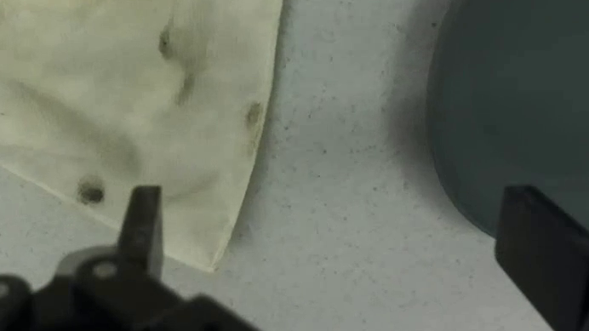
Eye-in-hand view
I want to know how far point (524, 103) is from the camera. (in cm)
Roughly 38.0 cm
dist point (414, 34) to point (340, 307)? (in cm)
Roughly 20.3 cm
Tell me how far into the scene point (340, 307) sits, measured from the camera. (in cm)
Roughly 45.1 cm
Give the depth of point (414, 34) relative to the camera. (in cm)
Roughly 34.3 cm
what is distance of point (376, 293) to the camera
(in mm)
Roughly 451 mm
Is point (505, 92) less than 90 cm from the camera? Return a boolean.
True
